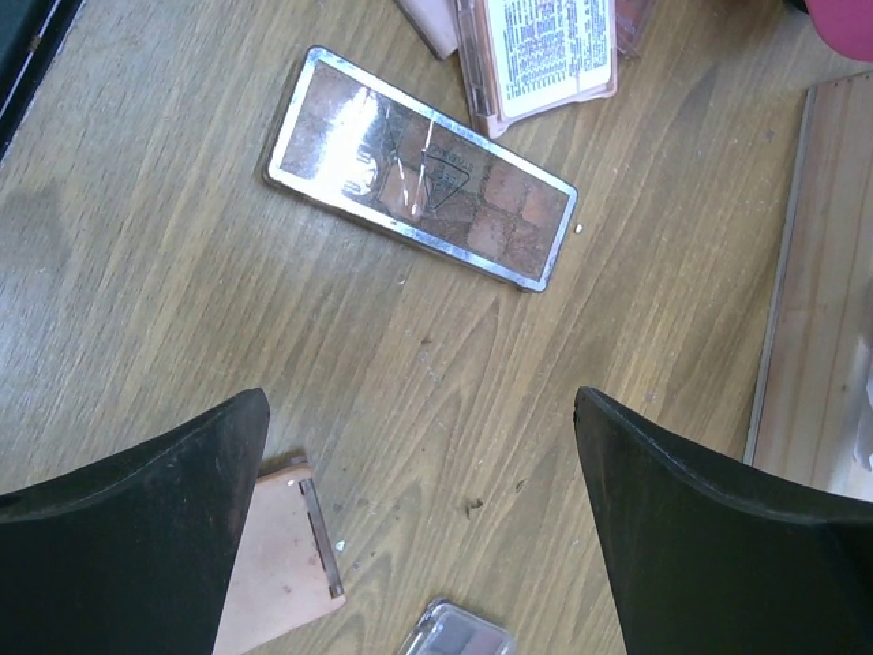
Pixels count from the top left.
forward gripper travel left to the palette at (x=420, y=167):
11 cm
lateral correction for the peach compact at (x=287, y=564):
left by 5 cm
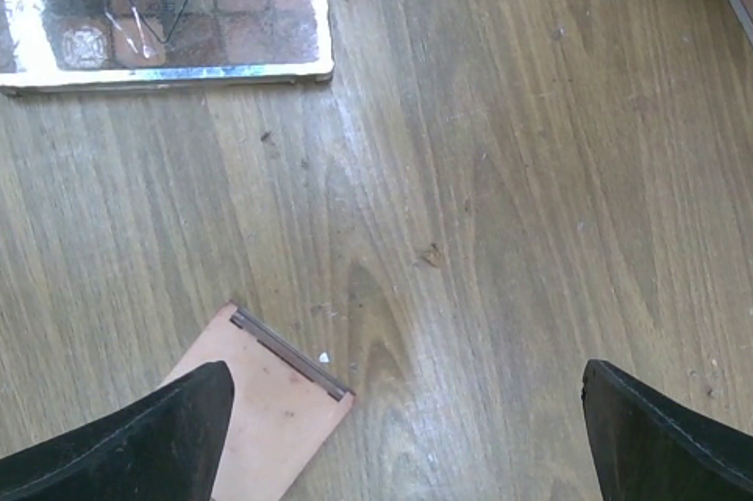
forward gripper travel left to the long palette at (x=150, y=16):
16 cm
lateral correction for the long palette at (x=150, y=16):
left by 10 cm
